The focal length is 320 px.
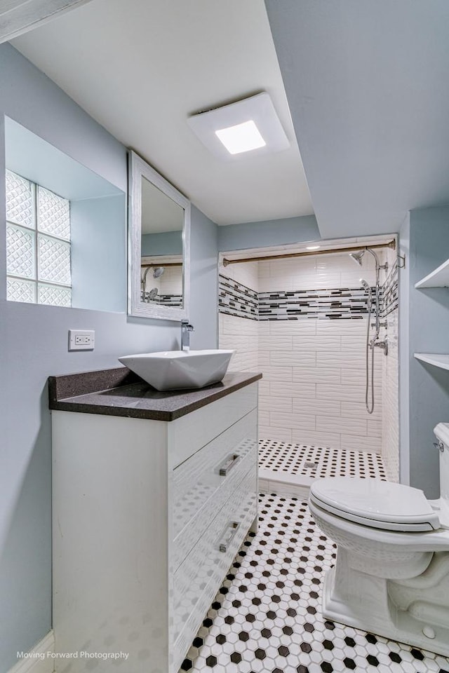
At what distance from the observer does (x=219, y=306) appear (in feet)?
8.76

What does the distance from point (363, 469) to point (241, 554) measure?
150 cm

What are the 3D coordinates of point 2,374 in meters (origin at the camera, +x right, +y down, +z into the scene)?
(-0.70, 0.12, 1.01)

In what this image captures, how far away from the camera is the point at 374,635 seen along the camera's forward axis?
4.17 feet

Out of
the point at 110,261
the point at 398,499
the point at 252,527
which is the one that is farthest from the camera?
the point at 252,527

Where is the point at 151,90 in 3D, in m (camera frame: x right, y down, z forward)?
(-0.28, -0.96, 1.25)

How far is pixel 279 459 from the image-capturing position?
9.77 ft

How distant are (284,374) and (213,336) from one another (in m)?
1.28

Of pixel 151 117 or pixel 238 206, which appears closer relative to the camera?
pixel 151 117

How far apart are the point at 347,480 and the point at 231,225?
6.69ft

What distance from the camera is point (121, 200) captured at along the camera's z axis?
1.61 m

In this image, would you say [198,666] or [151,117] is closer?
[198,666]

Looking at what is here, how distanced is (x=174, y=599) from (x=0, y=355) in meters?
0.94

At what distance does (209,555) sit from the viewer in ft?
4.19

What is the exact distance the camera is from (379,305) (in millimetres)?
2932

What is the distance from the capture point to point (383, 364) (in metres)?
3.06

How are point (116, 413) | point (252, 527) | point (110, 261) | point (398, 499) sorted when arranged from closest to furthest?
point (116, 413) < point (398, 499) < point (110, 261) < point (252, 527)

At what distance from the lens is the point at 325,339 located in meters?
3.39

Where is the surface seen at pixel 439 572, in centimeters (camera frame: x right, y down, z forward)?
(82, 91, 123)

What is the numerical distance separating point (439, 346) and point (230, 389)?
4.12 ft

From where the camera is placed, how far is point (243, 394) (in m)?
1.71

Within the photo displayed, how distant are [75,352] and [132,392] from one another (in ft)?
0.91

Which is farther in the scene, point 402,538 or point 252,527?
point 252,527
